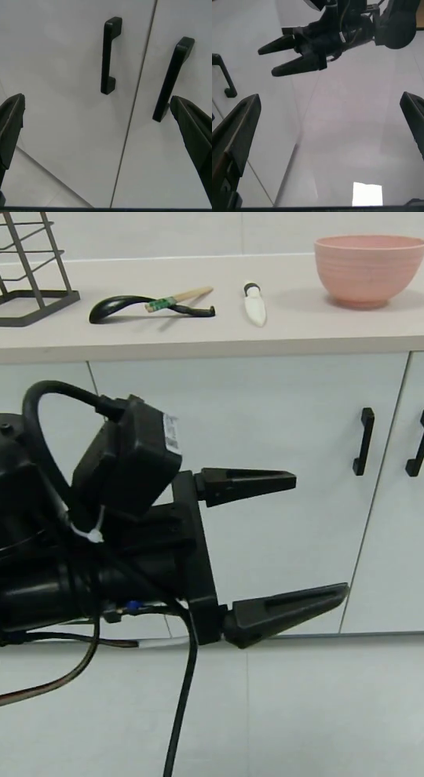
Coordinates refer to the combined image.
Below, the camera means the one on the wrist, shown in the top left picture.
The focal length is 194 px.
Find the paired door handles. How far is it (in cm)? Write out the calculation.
Pixel: (106, 56)
Edges: (105, 94), (113, 17)
Apparent size = sqrt((113 - 105)^2 + (94 - 17)^2) = 77 px
Real size ≈ 10.4 cm
Distance from the camera = focal length * real size / apparent size = 194 * 10.4 / 77 = 26.2 cm
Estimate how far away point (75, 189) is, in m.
0.641
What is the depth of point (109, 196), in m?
0.514
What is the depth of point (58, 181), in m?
0.793
